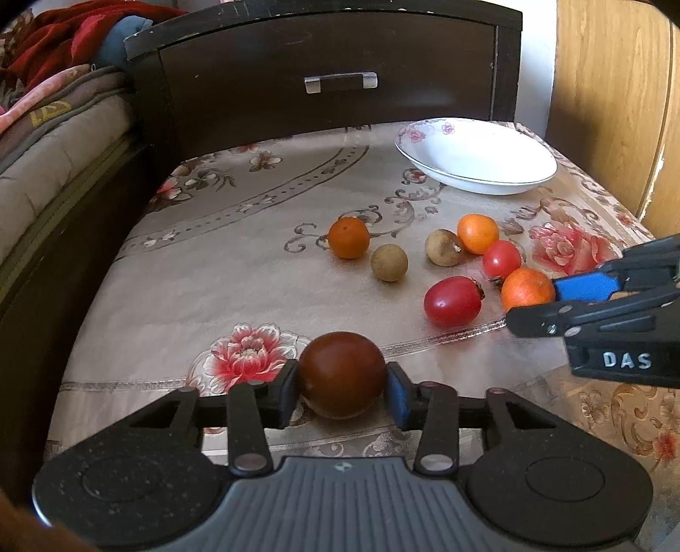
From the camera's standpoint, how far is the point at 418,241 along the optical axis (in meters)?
0.24

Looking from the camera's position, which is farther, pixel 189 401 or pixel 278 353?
pixel 278 353

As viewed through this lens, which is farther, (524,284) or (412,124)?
(412,124)

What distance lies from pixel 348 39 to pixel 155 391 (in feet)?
1.38

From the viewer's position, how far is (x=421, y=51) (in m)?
0.32

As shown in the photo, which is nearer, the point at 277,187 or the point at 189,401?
the point at 189,401

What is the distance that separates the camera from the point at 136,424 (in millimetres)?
69

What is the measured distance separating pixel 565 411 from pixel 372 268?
0.530 ft

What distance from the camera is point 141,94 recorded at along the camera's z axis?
296 millimetres

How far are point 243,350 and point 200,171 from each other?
0.964ft

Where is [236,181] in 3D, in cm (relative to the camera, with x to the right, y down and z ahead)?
(-12.4, -13.3, 34.1)

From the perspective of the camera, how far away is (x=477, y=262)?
224 millimetres

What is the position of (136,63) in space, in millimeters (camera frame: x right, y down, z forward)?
(-268, -302, 261)

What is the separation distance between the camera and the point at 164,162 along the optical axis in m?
0.37

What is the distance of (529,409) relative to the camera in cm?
7.8

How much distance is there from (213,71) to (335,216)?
0.870 feet

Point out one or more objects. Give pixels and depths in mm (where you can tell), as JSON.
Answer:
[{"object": "wooden cabinet", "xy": [617, 107]}, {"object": "dark brown-red round fruit", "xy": [341, 373], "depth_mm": 125}, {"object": "floral cloth", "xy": [238, 237], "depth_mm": 264}]

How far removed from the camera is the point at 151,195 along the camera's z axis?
1.166 feet
